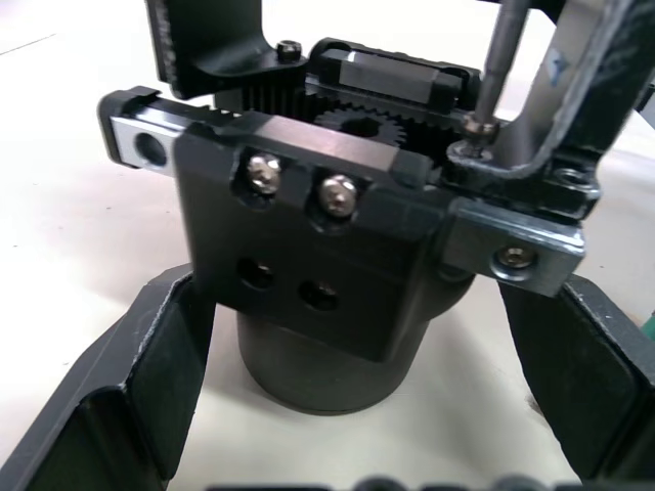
the surface at (318, 76) z distance from camera (centimetres): 8.3
distance from the surface at (479, 434) to the surface at (406, 366) (centimetres): 2.2
the surface at (479, 434) range from camera (centimetres): 9.1
camera depth of the surface at (431, 199) (centimetres): 5.0
far object the surface at (406, 366) vs the surface at (320, 222): surface at (406, 366)
the surface at (157, 340) observed depth (centimetres): 6.5
depth at the surface at (467, 91) (centimetres): 8.0
